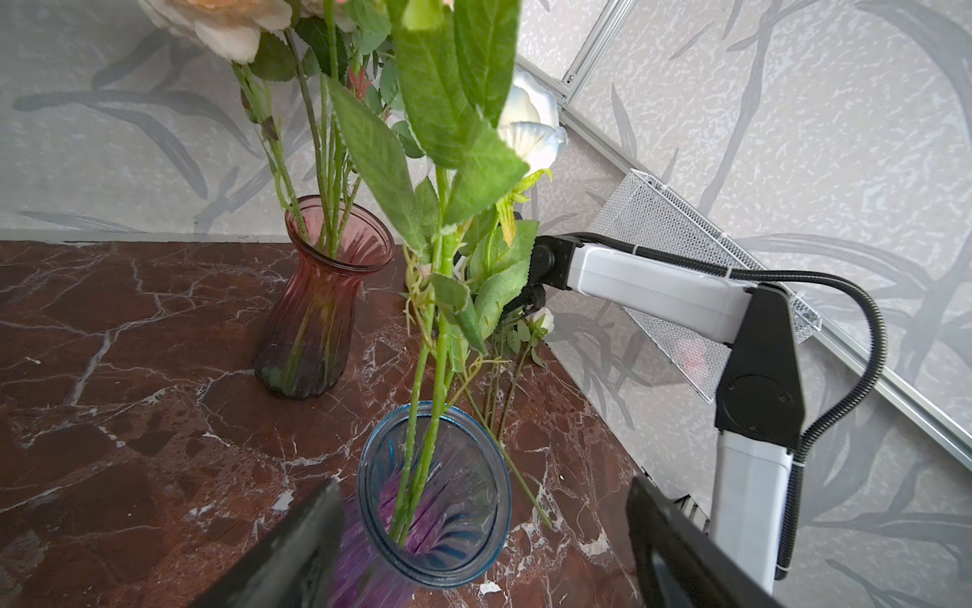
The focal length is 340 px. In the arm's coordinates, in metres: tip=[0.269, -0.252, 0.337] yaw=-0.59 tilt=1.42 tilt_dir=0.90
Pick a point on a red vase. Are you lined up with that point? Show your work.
Red vase: pixel (301, 353)
Spot straight below the gripper: below the image
Offset right in the image ≈ -0.093 m
Offset up in the image ≈ 0.227 m
Image right, in the arm's axes = (cos(yaw), sin(yaw)) = (cos(-0.59), sin(-0.59)) = (0.831, -0.556)
Image up, in the arm's axes = (-sin(yaw), cos(yaw)) = (0.556, 0.831)
Move = offset right × image right + offset up × image up = -0.093 × (0.831, -0.556) + 0.227 × (0.556, 0.831) = (0.049, 0.240) m
Target = tip + move = (0.269, -0.252) + (0.049, 0.240) = (0.318, -0.012) m
Length of the move = √(0.049² + 0.240²) = 0.245 m
Lined up (within 0.02 m)? 0.245 ≥ 0.02, so no
